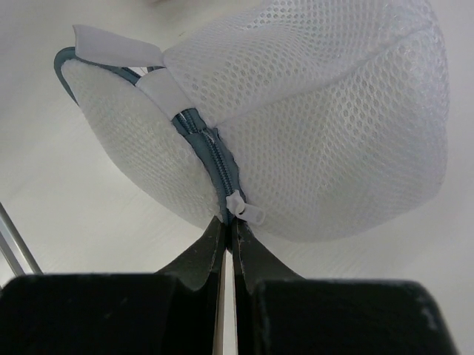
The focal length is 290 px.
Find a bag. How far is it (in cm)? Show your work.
Position in the image: (293, 120)
Endpoints: (87, 120), (445, 120)
Size in the image = 445 − 87 = 358 px
Physical size ≈ 17.1 cm
Distance = focal length × physical size / size in the image = 290 × 17.1 / 358 = 13.9 cm
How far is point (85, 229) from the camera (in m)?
0.30
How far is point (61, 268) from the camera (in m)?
0.29
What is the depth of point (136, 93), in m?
0.12
